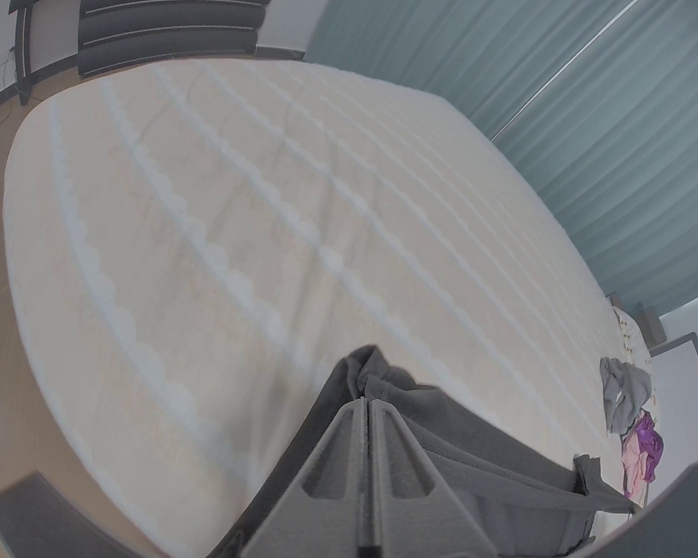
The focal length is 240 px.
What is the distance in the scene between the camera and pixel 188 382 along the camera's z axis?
0.12 m

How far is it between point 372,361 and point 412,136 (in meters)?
0.46

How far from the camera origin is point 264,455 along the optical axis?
117 millimetres

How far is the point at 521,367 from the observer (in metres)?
0.25

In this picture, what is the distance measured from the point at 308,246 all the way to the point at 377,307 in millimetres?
79

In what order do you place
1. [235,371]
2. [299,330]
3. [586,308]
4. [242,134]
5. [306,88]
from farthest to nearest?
[586,308]
[306,88]
[242,134]
[299,330]
[235,371]

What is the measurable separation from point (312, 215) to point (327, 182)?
5.6cm

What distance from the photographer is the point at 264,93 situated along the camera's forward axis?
29.5 cm

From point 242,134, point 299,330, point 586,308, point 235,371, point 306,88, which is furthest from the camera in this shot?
point 586,308

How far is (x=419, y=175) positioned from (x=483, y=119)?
132.7 cm

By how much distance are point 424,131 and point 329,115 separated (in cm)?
27.4

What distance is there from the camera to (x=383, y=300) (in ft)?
0.69

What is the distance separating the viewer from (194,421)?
110mm

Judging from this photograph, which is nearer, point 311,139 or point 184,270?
point 184,270

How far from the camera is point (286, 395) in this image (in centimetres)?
14.1

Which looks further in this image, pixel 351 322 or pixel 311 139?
pixel 311 139

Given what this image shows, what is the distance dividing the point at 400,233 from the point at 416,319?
10.2 centimetres

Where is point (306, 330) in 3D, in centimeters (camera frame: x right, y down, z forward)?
(-3.1, 3.6, 16.7)

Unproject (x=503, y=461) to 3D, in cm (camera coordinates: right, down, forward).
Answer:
(15.0, 18.1, 16.8)

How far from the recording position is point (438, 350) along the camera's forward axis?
209 millimetres

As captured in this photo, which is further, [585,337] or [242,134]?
[585,337]

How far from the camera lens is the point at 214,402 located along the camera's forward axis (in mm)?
121

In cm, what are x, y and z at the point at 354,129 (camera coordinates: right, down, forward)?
(0.6, -23.8, 34.4)
